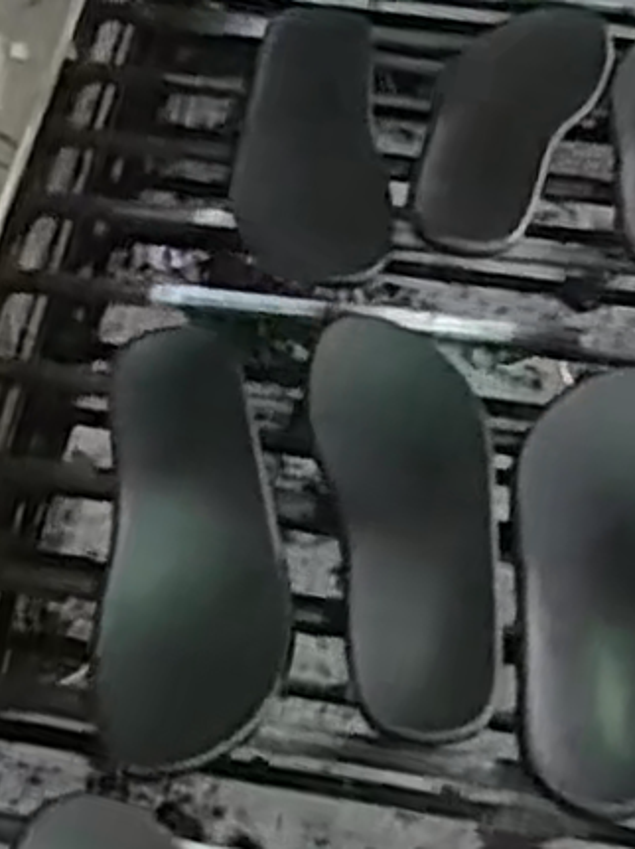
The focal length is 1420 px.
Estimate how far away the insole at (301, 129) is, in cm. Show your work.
Edges: (288, 10), (323, 283)
Real span ≈ 17.0 cm
Apparent span = √((323 - 288)² + (283 - 10)²) = 275 px
Distance = focal length · real span / apparent span = 1420 · 17.0 / 275 = 87.8 cm
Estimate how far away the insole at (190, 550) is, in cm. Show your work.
Edges: (210, 328), (182, 771)
Real span ≈ 22.4 cm
Apparent span = √((210 - 182)² + (771 - 328)²) = 444 px
Distance = focal length · real span / apparent span = 1420 · 22.4 / 444 = 71.6 cm
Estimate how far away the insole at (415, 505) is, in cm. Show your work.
Edges: (380, 318), (449, 741)
Real span ≈ 21.5 cm
Apparent span = √((449 - 380)² + (741 - 318)²) = 429 px
Distance = focal length · real span / apparent span = 1420 · 21.5 / 429 = 71.2 cm
